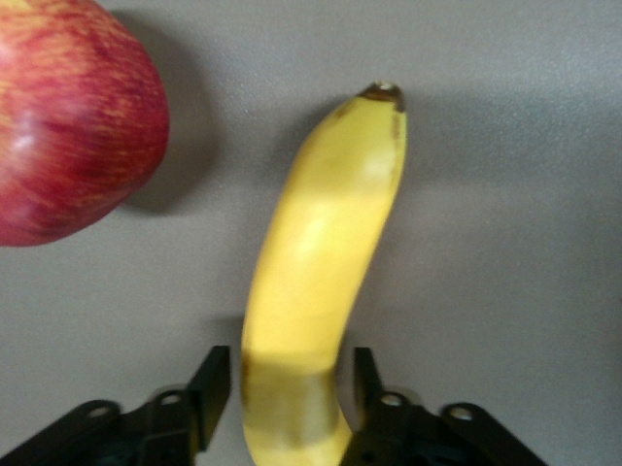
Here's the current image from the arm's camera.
- the apple located at (69,116) offset from fingertips (cm; use signs: + is left and up and forward): 4.7, 9.7, -6.8
- the banana located at (321,244) offset from fingertips (cm; count left and up and forward as positive): -1.3, 6.4, -4.3
